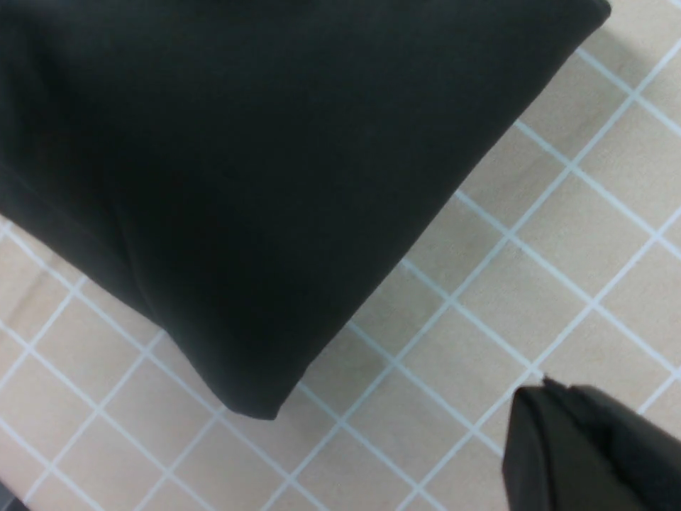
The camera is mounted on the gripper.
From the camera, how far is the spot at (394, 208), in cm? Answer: Approx. 28.6 cm
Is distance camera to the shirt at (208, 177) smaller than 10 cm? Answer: No
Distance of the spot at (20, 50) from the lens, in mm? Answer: Approx. 297 mm
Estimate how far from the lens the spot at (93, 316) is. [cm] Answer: Approx. 32.3 cm
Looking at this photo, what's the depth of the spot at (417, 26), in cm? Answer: Approx. 27.4 cm
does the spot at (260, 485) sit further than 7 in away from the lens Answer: Yes
